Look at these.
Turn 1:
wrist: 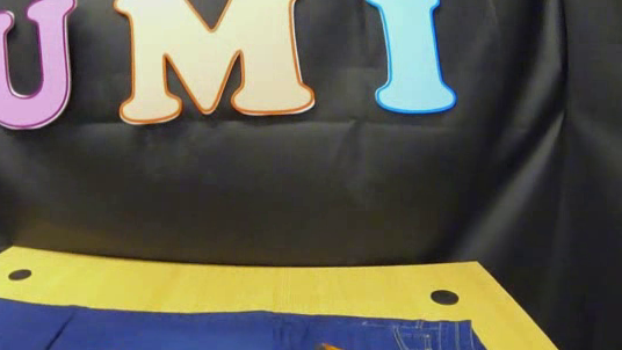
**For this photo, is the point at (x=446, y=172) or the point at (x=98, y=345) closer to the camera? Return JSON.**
{"estimate": "point at (x=98, y=345)"}

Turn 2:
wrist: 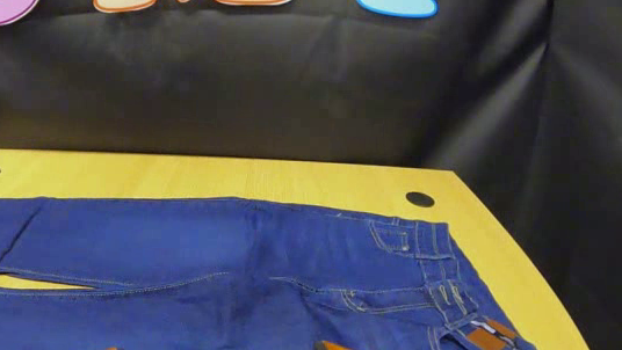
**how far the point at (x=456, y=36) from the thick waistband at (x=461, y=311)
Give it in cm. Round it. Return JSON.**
{"estimate_cm": 60}

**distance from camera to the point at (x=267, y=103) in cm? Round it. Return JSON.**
{"estimate_cm": 72}

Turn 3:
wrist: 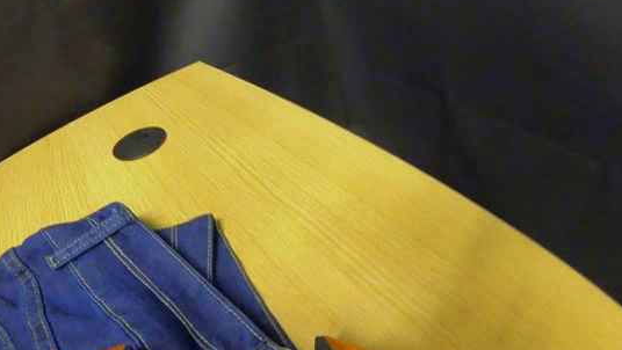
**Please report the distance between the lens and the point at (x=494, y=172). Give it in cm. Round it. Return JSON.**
{"estimate_cm": 58}

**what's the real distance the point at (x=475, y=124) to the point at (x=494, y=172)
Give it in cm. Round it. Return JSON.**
{"estimate_cm": 10}

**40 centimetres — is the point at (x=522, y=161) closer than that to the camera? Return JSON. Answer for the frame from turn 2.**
{"estimate": false}

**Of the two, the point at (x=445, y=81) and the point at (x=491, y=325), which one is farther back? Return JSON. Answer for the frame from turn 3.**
{"estimate": "point at (x=445, y=81)"}

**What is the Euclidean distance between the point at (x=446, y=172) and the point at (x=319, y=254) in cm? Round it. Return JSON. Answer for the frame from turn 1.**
{"estimate_cm": 33}

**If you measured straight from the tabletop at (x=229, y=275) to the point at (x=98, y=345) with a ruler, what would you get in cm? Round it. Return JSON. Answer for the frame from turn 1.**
{"estimate_cm": 31}

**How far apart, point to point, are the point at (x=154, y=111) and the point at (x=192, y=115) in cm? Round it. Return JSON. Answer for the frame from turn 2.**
{"estimate_cm": 8}

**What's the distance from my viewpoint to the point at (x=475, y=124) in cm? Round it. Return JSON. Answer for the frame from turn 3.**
{"estimate_cm": 57}

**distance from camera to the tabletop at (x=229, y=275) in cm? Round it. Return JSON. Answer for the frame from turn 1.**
{"estimate_cm": 69}

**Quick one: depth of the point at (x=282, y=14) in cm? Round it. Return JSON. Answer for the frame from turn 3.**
{"estimate_cm": 58}

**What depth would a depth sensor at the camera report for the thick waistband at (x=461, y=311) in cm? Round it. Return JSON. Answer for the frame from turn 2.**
{"estimate_cm": 38}

